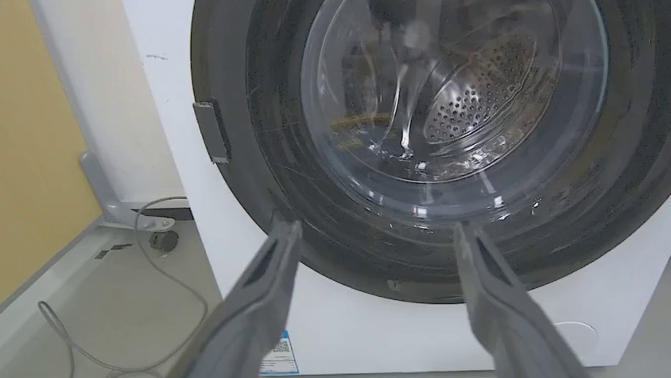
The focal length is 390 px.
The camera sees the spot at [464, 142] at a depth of 45.0 centimetres.
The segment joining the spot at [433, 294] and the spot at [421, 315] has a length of 8.7 centimetres.
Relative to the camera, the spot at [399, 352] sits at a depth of 58.1 centimetres.
